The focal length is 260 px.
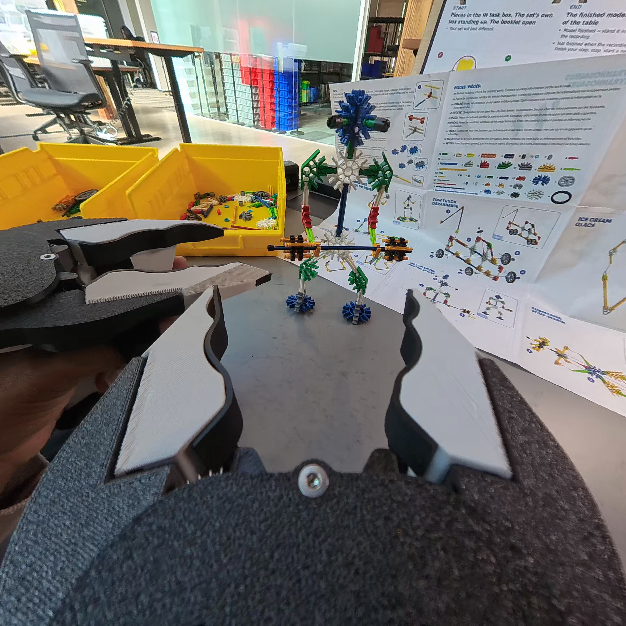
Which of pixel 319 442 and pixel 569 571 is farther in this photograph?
pixel 319 442

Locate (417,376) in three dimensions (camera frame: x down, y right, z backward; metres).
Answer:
(0.019, 0.032, -0.080)

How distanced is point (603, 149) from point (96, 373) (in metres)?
0.532

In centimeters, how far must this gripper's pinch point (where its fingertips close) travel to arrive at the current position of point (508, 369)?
28.1

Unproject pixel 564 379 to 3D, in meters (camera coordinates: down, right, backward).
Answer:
(0.075, 0.283, -0.296)

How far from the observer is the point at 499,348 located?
32.4 cm

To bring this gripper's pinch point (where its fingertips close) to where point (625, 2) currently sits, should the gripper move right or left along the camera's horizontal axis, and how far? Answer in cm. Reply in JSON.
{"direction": "right", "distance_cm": 34.3}

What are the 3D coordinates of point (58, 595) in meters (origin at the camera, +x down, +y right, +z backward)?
(0.044, -0.040, -0.041)

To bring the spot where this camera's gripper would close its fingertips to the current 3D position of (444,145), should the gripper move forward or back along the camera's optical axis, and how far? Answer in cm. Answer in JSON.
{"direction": "forward", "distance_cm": 22.6}

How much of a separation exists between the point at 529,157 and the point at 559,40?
13.1cm

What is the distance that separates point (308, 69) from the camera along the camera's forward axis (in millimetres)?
4168

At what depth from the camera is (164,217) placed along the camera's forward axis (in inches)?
17.43

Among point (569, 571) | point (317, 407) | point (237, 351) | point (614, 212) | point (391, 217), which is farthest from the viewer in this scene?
point (391, 217)

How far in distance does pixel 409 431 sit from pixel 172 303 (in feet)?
0.416

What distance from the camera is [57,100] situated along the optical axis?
2435mm

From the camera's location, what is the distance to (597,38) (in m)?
0.303

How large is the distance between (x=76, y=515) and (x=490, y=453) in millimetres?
87

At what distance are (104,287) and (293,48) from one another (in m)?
4.929

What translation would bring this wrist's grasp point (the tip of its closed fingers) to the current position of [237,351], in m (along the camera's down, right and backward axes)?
(0.059, -0.086, -0.147)

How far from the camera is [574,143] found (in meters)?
0.312

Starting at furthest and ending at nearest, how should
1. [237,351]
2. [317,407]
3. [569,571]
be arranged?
[237,351]
[317,407]
[569,571]

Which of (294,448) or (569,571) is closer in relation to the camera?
(569,571)

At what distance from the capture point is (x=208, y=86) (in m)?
4.733

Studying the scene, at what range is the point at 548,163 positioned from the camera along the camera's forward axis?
1.091ft

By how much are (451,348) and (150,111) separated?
6702 mm

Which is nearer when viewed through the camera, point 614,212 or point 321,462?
point 321,462

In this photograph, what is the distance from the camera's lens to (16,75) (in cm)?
275.4
